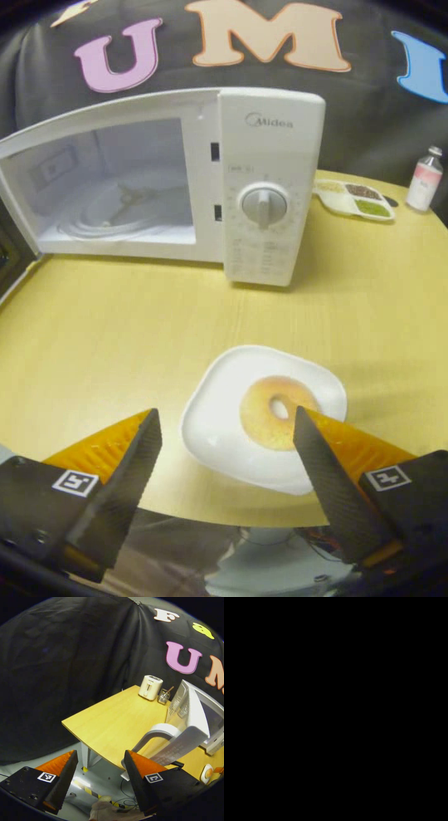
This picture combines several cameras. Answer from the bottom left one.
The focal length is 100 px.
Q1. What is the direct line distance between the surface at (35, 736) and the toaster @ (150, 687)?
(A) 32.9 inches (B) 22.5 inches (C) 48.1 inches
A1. A

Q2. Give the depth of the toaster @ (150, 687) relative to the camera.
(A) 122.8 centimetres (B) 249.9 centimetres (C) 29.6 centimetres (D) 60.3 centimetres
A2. D

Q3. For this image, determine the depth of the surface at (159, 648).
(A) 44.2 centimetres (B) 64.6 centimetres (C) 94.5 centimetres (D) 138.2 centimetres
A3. B

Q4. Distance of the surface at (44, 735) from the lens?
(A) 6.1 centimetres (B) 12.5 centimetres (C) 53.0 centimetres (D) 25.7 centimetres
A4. C

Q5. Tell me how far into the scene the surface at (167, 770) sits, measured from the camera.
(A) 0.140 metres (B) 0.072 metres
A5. B

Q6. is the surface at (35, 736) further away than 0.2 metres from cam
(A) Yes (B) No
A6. A

